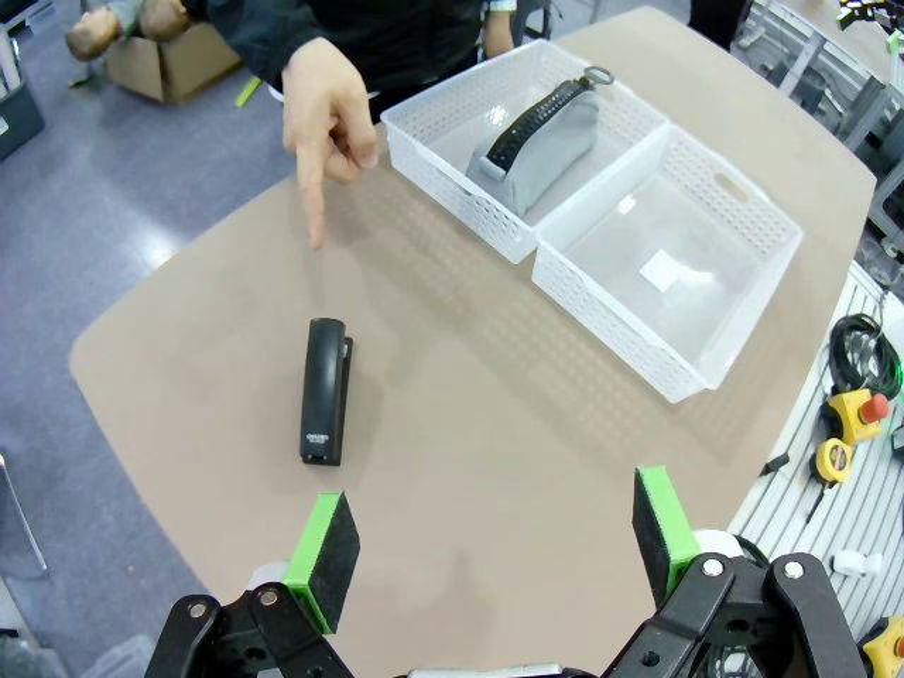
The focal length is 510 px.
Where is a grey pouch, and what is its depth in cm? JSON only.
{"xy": [545, 132], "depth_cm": 52.3}
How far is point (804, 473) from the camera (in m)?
0.602
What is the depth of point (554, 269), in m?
0.468
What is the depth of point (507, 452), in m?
0.441
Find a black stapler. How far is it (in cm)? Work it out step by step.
Location: (322, 391)
Opposite edges: (317, 463), (333, 318)
Span in the image = sqrt((333 - 317)^2 + (463 - 318)^2) = 146 px
Actual span: about 11.8 cm
Depth = focal length * actual span / span in the image = 510 * 11.8 / 146 = 41.2 cm
